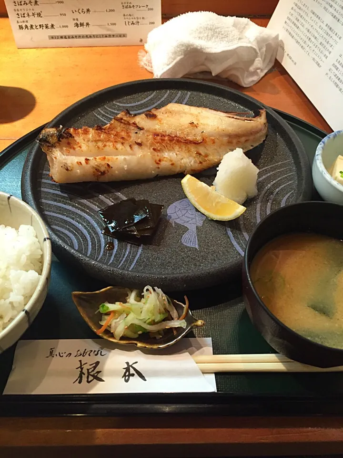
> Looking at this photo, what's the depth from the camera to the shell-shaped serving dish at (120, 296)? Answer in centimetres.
39.4
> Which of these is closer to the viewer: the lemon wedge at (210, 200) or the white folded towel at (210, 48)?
lemon wedge
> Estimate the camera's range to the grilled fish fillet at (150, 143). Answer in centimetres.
49.0
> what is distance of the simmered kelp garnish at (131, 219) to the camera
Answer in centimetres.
43.7
